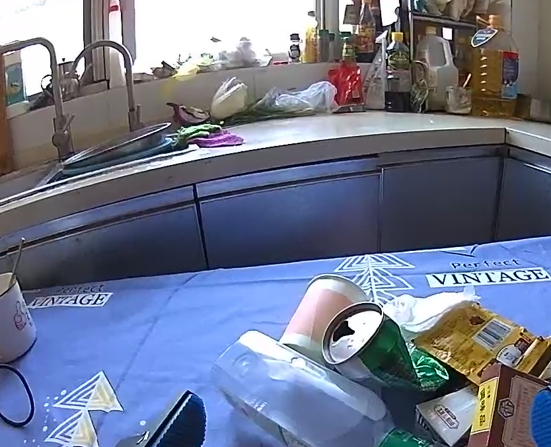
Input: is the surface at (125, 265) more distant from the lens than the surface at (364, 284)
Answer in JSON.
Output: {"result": true}
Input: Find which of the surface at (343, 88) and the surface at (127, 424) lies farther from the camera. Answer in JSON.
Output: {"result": "surface at (343, 88)"}
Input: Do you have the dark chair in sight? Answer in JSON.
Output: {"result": false}
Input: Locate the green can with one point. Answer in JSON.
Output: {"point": [372, 343]}
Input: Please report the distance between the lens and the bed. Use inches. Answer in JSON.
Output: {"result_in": null}
